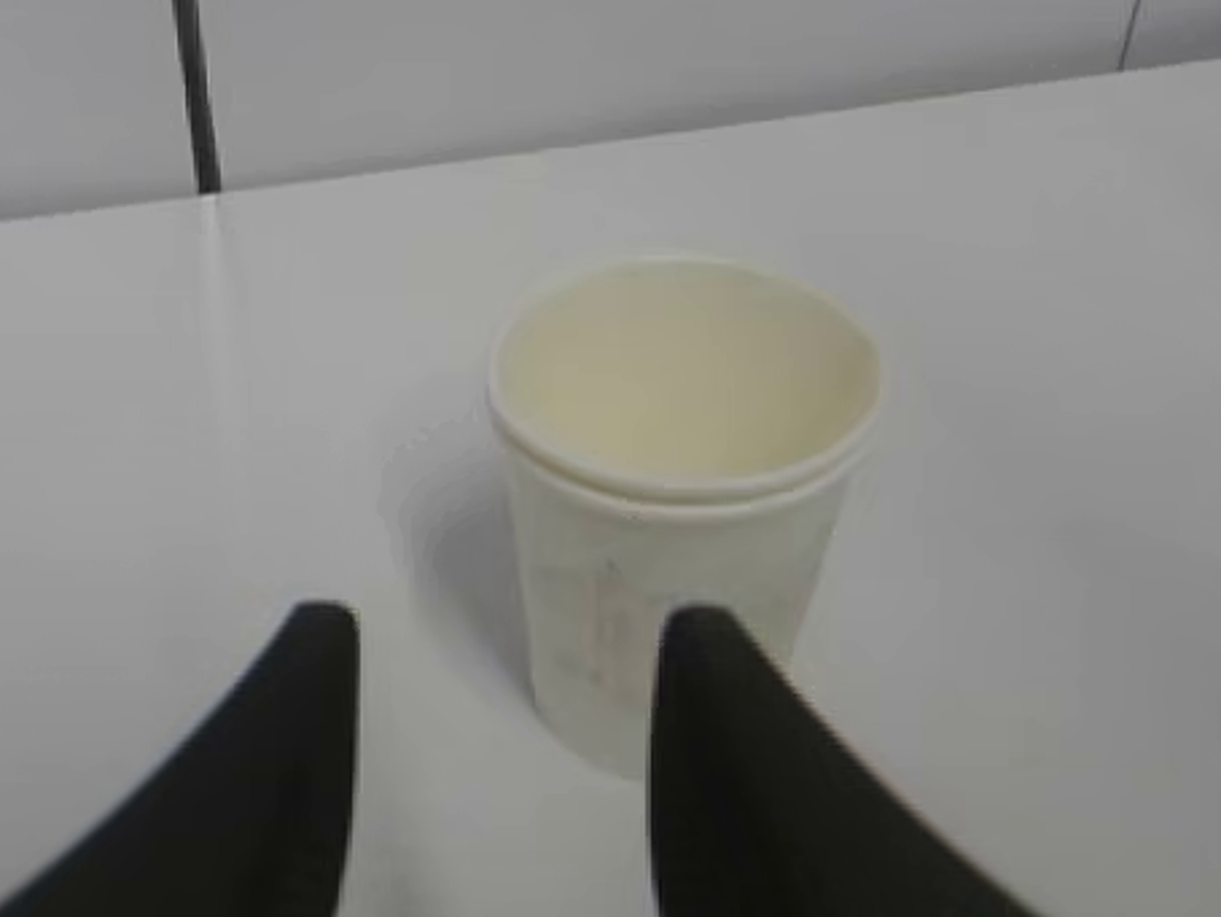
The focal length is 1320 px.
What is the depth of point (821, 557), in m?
0.237
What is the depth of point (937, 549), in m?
0.311
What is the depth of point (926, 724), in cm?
26.7
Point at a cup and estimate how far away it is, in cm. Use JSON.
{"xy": [687, 402], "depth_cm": 26.7}
